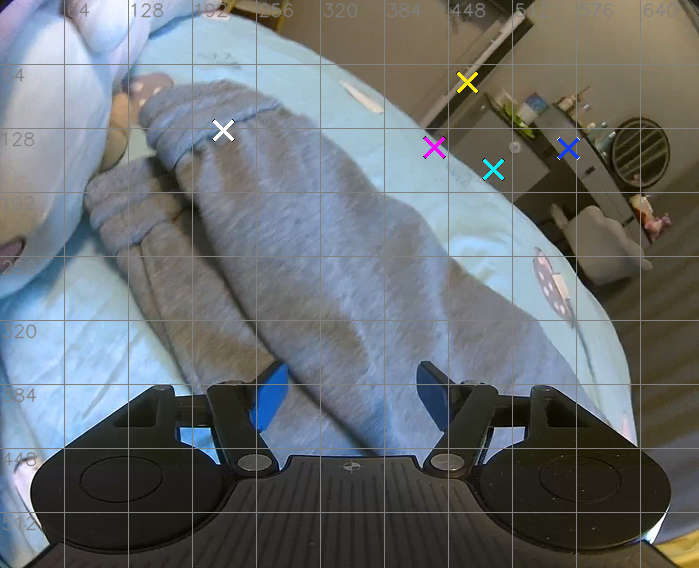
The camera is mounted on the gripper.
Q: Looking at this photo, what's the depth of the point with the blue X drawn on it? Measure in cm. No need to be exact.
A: 108 cm
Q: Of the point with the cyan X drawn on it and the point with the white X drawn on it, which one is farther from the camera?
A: The point with the cyan X drawn on it
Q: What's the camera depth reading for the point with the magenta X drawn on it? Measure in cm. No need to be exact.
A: 45 cm
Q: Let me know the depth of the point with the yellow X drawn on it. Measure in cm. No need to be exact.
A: 120 cm
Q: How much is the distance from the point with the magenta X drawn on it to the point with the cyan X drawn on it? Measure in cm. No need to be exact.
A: 102 cm
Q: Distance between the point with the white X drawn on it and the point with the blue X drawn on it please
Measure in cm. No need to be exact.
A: 146 cm
